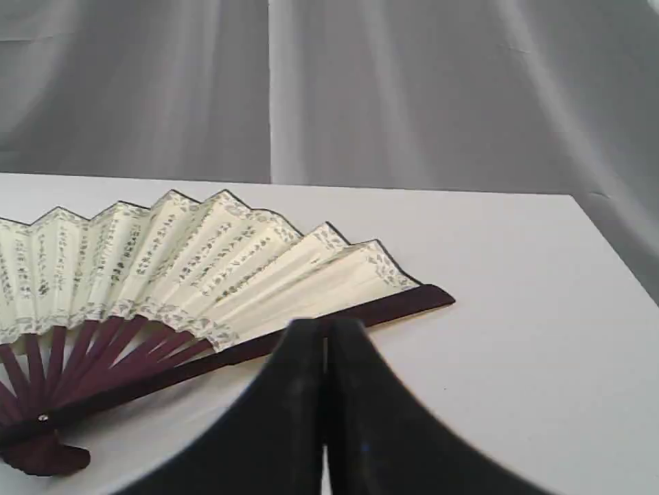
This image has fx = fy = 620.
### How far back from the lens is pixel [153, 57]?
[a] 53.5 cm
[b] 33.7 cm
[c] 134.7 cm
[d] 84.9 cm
c

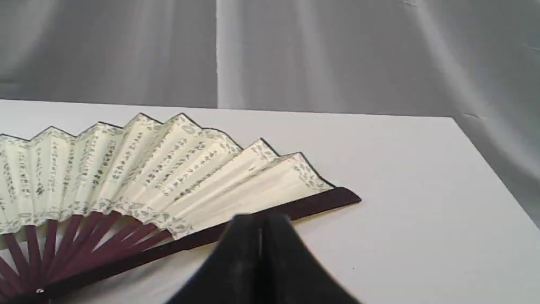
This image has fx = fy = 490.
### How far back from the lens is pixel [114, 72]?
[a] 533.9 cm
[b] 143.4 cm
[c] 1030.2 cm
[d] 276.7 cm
b

